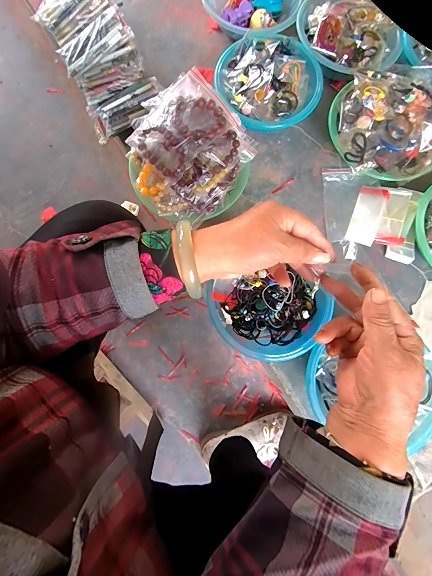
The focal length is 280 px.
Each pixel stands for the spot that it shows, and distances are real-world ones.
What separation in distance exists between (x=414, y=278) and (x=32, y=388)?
2.217 feet

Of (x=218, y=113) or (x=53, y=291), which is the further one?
(x=218, y=113)

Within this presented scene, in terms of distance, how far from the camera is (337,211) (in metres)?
0.596

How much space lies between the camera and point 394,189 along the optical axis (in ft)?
1.880

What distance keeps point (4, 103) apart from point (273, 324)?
103.1cm

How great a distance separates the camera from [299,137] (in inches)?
23.79

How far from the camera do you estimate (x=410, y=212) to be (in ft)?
1.887

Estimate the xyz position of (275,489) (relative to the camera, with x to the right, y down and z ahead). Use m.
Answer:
(0.052, 0.173, 0.282)

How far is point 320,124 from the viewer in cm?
61.5

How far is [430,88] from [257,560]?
2.458 feet

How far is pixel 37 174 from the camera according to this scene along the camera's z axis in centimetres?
79.4

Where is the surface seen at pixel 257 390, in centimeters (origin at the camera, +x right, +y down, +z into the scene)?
(10.4, 24.9, 77.1)

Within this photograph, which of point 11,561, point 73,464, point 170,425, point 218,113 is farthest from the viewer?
point 170,425

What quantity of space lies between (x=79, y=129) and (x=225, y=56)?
524 millimetres

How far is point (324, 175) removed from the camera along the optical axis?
1.964ft

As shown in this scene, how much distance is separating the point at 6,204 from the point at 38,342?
2.486ft

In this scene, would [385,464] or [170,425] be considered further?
[170,425]

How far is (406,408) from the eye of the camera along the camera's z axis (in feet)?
0.781

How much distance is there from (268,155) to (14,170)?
754 mm

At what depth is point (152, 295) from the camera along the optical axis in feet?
0.856

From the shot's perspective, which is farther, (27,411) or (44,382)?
(44,382)

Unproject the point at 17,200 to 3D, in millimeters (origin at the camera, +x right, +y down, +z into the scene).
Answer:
(-582, -264, 787)

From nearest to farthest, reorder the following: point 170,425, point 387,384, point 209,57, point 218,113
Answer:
1. point 387,384
2. point 218,113
3. point 209,57
4. point 170,425
